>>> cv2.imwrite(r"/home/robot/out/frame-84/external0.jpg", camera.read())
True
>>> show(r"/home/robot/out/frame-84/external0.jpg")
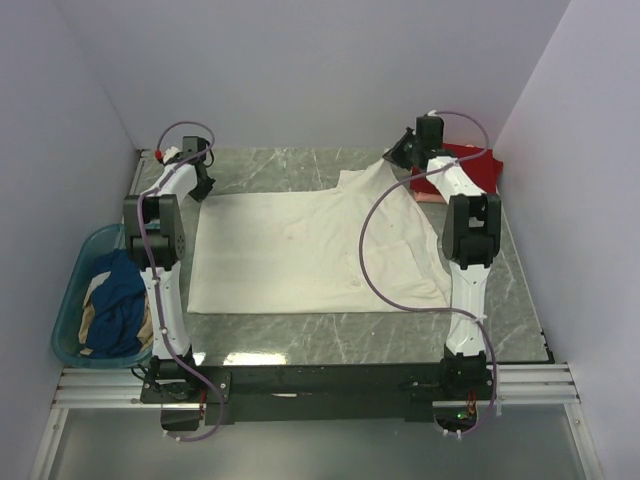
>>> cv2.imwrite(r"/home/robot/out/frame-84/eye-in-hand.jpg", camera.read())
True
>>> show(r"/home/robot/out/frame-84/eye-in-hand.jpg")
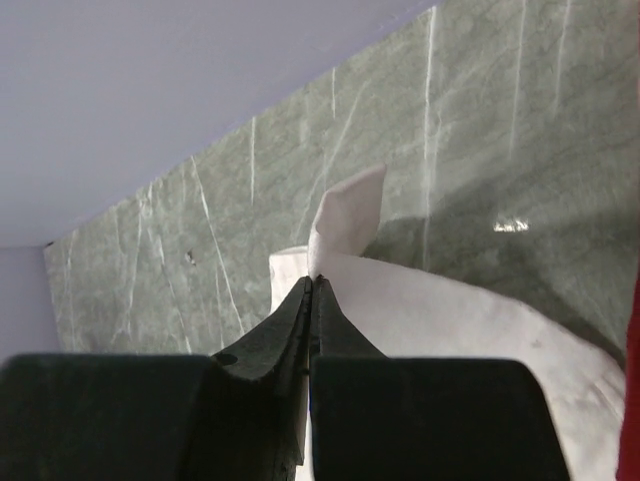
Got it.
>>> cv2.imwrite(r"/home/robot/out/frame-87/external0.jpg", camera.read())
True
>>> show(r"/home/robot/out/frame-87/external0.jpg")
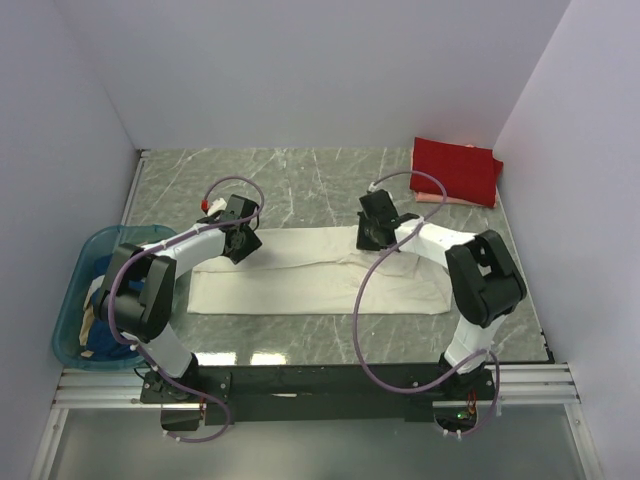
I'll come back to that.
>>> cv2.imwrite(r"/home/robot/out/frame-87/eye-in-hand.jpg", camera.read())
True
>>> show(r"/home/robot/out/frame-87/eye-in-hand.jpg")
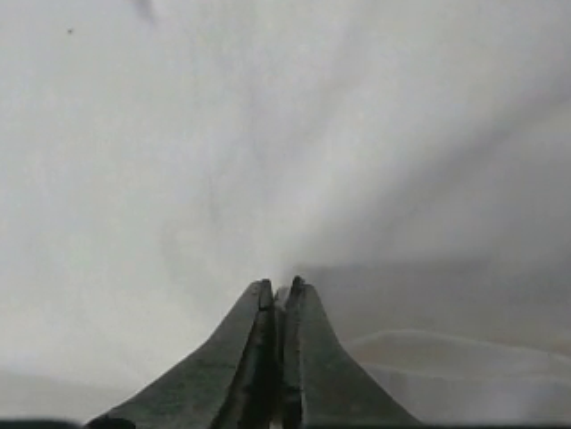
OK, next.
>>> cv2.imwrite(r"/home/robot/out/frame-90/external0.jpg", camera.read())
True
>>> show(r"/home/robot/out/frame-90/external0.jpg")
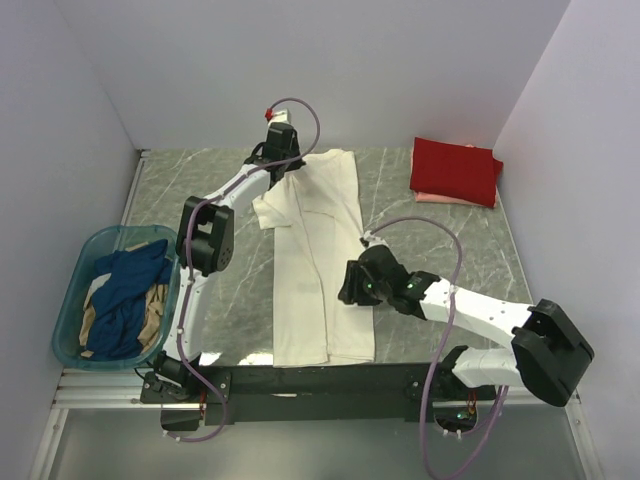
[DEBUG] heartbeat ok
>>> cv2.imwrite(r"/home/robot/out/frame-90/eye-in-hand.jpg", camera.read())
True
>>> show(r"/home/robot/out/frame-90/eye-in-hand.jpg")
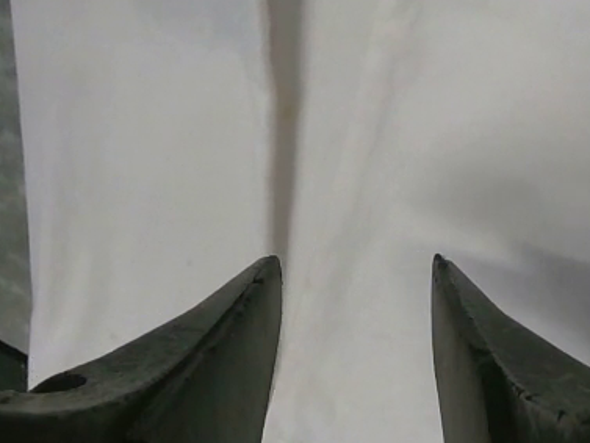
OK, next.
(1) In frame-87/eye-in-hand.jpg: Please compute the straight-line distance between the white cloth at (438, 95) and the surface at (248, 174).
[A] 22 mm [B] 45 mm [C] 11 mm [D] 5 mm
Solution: B
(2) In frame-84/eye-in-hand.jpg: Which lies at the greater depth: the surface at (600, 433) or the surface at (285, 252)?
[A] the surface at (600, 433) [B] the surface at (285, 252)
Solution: B
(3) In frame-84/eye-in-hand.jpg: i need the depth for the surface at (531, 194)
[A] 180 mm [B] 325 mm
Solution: A
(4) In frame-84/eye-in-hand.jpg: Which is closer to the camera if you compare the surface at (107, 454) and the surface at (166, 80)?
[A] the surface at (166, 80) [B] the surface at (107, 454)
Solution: B
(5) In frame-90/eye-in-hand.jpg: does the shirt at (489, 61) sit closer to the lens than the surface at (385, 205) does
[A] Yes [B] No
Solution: A
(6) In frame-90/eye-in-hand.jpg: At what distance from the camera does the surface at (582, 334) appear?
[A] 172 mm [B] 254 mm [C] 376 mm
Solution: A
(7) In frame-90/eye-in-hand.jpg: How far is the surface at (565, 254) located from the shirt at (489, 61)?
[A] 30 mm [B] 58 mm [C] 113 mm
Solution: B
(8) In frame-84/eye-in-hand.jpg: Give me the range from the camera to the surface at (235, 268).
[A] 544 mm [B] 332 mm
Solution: B
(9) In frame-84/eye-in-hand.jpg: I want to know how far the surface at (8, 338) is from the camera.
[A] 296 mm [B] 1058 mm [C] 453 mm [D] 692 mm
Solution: D
